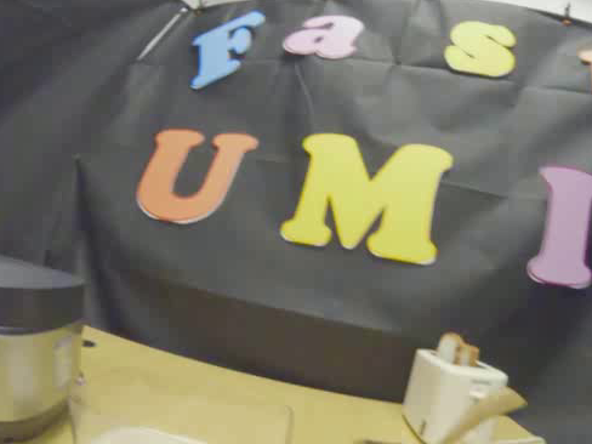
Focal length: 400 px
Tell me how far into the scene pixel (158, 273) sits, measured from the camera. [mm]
about 967 mm
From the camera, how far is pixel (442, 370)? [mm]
about 534 mm
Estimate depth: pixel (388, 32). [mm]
about 1047 mm
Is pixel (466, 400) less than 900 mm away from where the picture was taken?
yes
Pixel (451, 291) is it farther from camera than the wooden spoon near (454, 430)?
yes
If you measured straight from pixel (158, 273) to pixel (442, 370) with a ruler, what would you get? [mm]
about 745 mm
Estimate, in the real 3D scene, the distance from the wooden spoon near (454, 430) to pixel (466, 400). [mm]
about 295 mm
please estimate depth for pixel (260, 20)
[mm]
about 1225 mm
